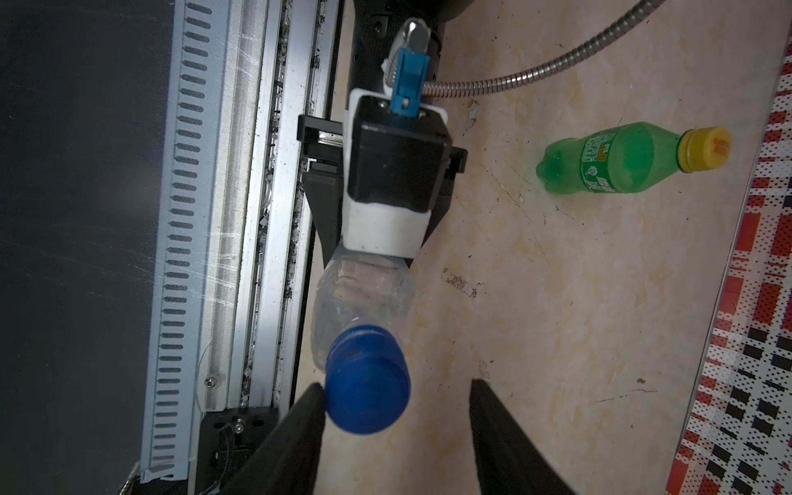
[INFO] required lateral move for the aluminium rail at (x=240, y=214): Left
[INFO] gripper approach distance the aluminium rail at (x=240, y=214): 19cm
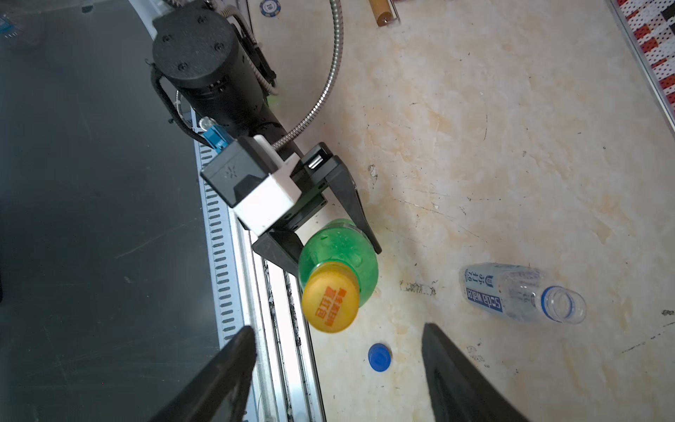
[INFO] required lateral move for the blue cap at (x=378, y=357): Right
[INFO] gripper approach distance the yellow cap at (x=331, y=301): 4cm
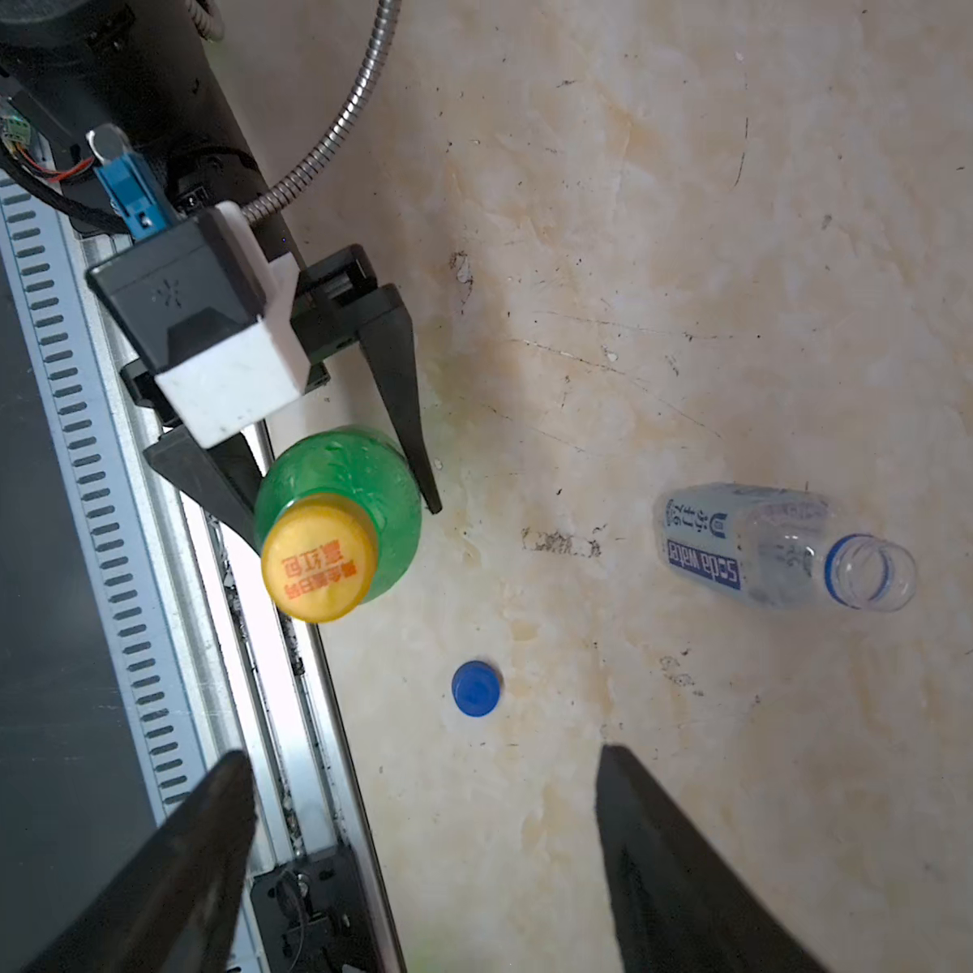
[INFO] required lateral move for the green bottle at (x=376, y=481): Left
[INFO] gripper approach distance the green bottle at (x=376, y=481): 12cm
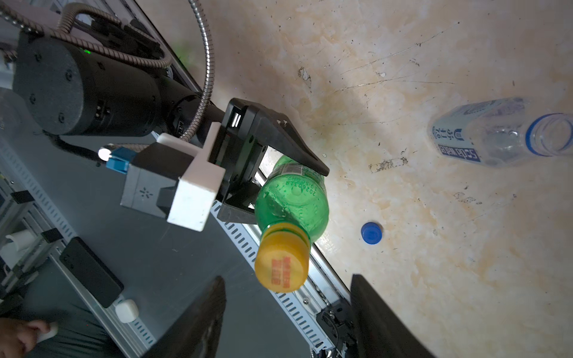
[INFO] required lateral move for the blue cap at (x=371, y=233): Right
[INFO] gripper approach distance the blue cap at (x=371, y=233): 20cm
